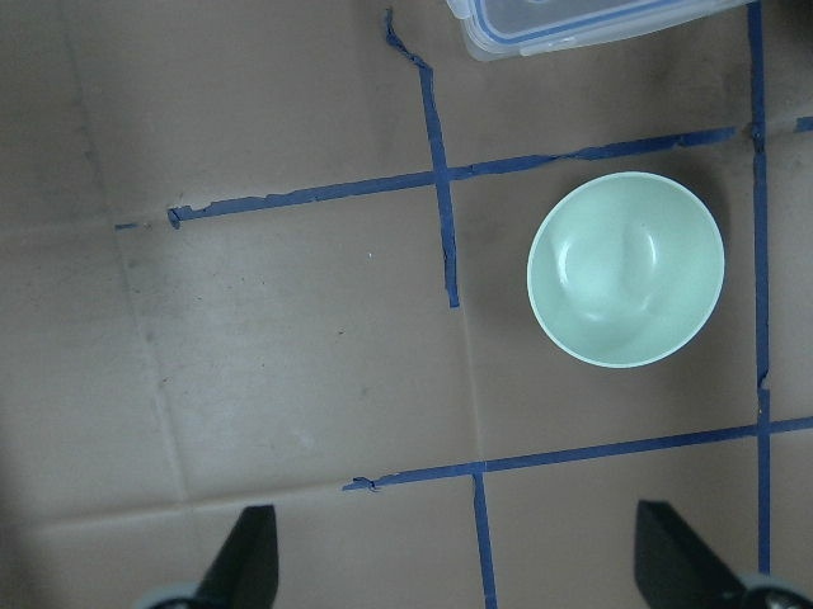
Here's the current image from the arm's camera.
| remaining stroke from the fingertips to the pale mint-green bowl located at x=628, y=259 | 11.7 in |
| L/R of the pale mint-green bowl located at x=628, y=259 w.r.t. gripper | Right |
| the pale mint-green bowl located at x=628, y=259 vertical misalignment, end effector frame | Up 2.6 in |
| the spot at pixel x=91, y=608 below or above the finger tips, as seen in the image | Below |
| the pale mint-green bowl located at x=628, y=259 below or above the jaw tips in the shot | Above |
